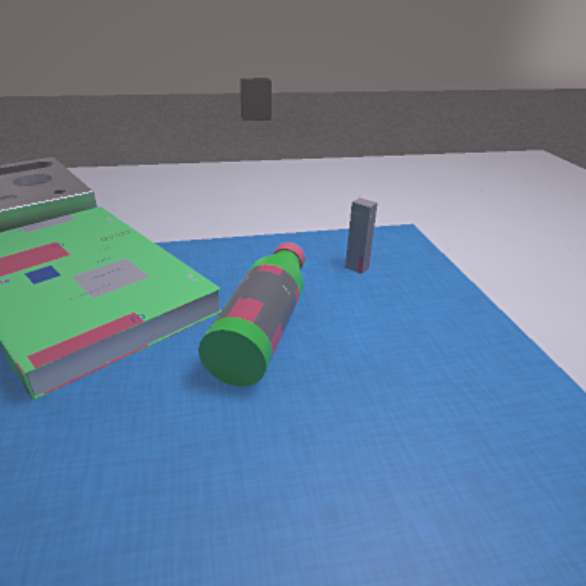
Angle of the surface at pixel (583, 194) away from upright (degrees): 90 deg
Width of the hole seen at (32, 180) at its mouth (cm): 4.3 centimeters
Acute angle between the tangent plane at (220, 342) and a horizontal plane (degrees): 90 deg
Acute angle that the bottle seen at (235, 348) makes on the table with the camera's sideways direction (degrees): 75 deg
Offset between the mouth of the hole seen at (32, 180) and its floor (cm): 1.0 centimeters
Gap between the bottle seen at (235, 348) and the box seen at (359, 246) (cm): 5.1 centimeters
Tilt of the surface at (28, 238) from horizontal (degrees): 0 deg
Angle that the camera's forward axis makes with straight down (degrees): 57 deg
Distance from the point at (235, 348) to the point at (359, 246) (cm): 19.7 centimeters
